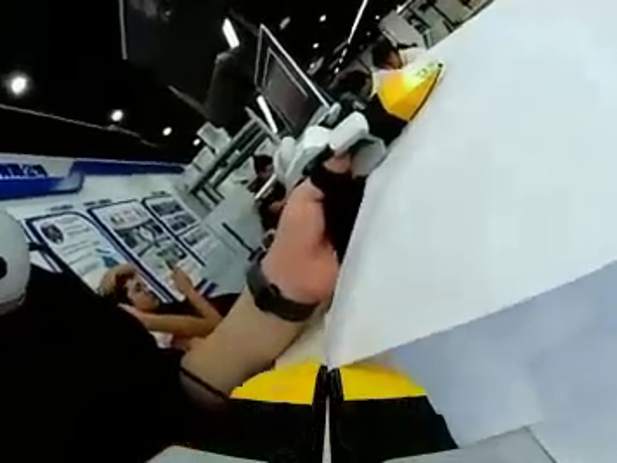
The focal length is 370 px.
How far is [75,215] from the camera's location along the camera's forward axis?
2225 millimetres

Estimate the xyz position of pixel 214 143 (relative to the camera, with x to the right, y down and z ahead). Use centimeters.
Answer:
(-127.4, -116.4, 467.3)

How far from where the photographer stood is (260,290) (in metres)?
0.309

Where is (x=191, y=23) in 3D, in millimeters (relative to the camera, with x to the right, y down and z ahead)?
(-308, -522, 788)

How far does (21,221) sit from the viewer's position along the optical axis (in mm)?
1684

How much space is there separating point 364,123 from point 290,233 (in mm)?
112

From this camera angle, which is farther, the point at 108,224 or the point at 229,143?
the point at 229,143

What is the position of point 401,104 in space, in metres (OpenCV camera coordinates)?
(0.065, -0.088, 0.239)

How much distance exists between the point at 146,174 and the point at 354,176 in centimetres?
434.7

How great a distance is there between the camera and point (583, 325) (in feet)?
0.312

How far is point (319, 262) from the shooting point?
30.4 cm

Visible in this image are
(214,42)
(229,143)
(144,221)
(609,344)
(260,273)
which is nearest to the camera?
(609,344)

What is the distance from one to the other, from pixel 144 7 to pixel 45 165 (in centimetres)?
230.5

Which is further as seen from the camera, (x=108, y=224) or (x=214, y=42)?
(x=108, y=224)

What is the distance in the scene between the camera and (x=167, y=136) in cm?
452.2

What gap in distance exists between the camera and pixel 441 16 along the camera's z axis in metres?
4.743

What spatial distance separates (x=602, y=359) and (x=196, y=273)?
3256 mm

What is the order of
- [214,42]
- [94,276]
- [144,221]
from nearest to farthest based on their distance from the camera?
1. [214,42]
2. [94,276]
3. [144,221]

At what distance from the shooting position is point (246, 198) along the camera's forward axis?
457.4cm

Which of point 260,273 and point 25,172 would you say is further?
point 25,172

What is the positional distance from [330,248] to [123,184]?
362.0cm

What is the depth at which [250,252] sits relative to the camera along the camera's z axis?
4498 mm

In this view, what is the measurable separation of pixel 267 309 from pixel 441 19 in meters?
5.974
